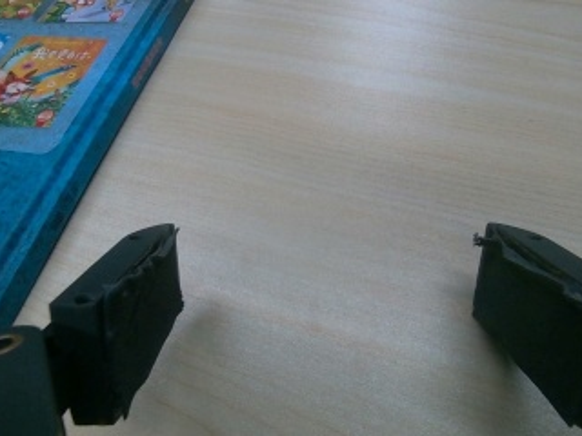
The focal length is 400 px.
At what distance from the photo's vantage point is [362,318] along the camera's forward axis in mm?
110

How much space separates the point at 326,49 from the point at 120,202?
0.346 ft

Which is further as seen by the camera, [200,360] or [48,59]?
[48,59]

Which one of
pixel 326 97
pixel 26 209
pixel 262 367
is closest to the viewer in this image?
pixel 262 367

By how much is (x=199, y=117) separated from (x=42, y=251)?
0.07 meters

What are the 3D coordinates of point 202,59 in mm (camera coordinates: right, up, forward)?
(-39, 70, 174)

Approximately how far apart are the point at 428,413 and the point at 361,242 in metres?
0.05

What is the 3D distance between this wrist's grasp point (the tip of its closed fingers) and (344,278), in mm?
14

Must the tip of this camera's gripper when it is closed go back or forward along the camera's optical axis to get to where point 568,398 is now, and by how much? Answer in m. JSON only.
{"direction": "back", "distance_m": 0.047}

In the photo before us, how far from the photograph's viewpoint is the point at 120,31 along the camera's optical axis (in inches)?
6.79

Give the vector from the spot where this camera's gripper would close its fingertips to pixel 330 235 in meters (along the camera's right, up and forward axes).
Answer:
(0.004, 0.001, 0.012)

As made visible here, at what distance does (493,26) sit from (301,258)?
137 millimetres

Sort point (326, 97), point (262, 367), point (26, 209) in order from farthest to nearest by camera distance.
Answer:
point (326, 97) > point (26, 209) > point (262, 367)

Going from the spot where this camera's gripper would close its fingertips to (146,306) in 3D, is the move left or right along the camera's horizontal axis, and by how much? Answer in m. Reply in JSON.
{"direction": "left", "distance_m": 0.036}

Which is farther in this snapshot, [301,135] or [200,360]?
[301,135]

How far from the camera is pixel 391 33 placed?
6.80 inches

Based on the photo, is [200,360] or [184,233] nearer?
[200,360]

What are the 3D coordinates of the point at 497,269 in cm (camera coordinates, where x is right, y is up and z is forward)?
(4.3, -1.1, 8.2)

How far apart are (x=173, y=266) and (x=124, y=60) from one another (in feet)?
0.38

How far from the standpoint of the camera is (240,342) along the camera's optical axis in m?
0.11

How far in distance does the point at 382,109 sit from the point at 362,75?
0.02 meters

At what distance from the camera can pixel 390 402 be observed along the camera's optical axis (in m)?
0.10

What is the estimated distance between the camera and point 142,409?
0.10 meters

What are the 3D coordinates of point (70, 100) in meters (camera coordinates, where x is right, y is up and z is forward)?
(-0.085, 0.045, 0.152)

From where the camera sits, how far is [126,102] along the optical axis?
15.8 cm

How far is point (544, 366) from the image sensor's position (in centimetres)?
7.0

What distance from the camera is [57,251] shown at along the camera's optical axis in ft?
0.42
